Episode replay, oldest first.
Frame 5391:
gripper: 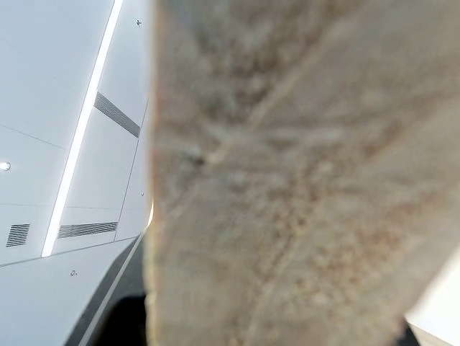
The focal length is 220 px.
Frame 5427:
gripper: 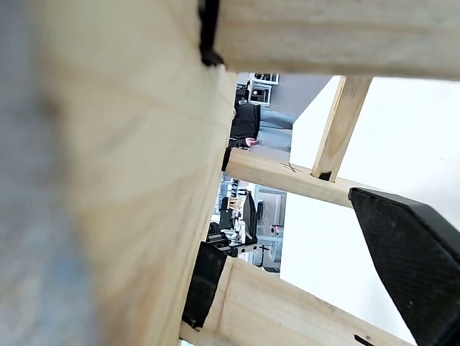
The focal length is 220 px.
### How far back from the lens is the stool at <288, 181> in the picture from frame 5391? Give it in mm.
It's 54 millimeters away.

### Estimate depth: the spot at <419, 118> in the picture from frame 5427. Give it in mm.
Approximately 236 millimeters.

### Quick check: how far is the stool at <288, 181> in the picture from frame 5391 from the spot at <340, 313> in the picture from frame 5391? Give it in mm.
approx 42 millimeters

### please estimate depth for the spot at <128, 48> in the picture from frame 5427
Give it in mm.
I'd estimate 33 millimeters.

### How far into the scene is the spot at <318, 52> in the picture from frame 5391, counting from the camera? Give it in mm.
Looks like 50 millimeters.

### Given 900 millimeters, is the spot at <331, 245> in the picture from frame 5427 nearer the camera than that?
Yes.

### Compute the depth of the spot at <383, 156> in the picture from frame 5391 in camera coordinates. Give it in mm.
54 millimeters, roughly.

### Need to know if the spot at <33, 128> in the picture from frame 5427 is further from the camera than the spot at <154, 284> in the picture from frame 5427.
No.

